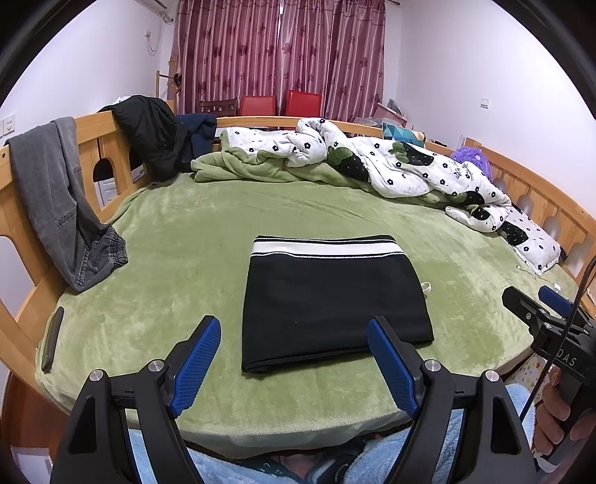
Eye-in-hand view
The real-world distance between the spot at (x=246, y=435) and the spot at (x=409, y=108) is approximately 2774 mm.
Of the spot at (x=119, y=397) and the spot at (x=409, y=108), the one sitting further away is the spot at (x=409, y=108).
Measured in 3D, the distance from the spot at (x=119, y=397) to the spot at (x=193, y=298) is 358 mm.
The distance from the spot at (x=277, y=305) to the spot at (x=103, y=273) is 414 mm.
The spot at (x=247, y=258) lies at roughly 502 mm from the camera.
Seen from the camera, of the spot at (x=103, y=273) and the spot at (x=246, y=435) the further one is the spot at (x=103, y=273).
